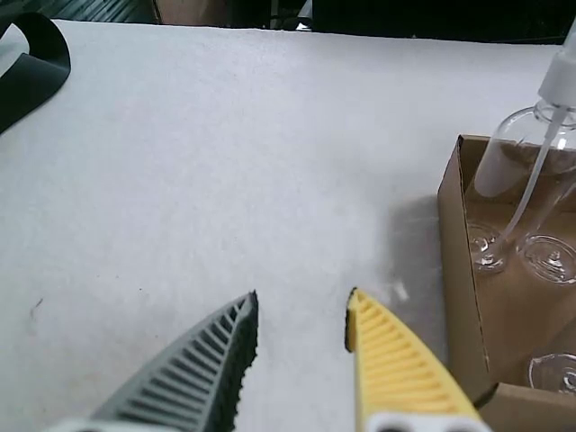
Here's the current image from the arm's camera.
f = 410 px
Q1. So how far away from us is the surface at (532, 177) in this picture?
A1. About 19.0 cm

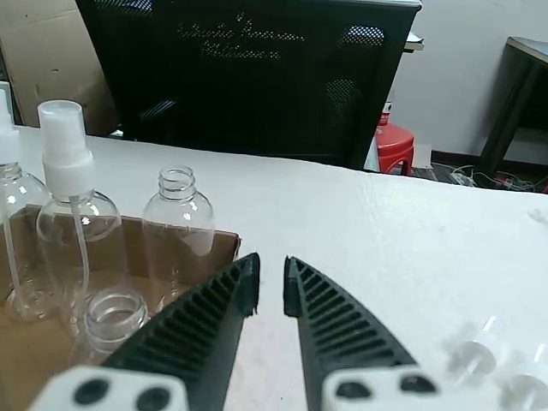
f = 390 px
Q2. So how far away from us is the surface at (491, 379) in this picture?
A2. About 27.0 cm

